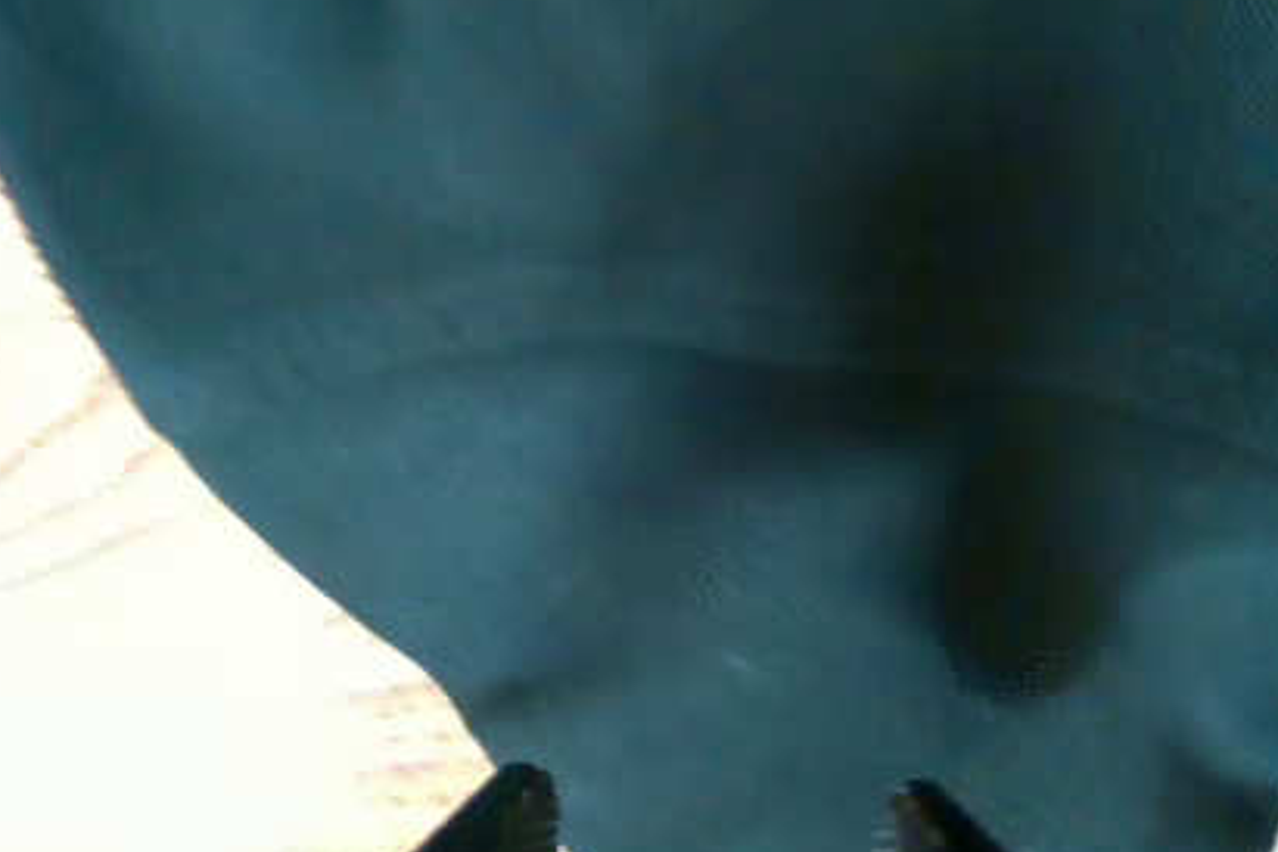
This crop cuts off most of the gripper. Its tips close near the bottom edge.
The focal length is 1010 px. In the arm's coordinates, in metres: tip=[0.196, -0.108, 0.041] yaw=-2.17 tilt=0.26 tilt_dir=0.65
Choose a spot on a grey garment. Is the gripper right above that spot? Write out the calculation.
Grey garment: at (940, 340)
Where the gripper would land: (807, 579)
Error right in the image ~ 0.016 m
Error up in the image ~ 0.035 m
Image right, in the arm's axes = (cos(yaw), sin(yaw)) = (cos(-2.17), sin(-2.17)) = (-0.564, -0.826)
Image up, in the arm's axes = (-sin(yaw), cos(yaw)) = (0.826, -0.564)
Move = error right * image right + error up * image up = 0.016 * (-0.564, -0.826) + 0.035 * (0.826, -0.564) = (0.020, -0.033) m
New position = tip + move = (0.196, -0.108) + (0.020, -0.033) = (0.216, -0.141) m
Distance to move = sqrt(0.020**2 + (-0.033)**2) = 0.039 m
Lined up (within 0.02 m)? 0.039 >= 0.02, so no
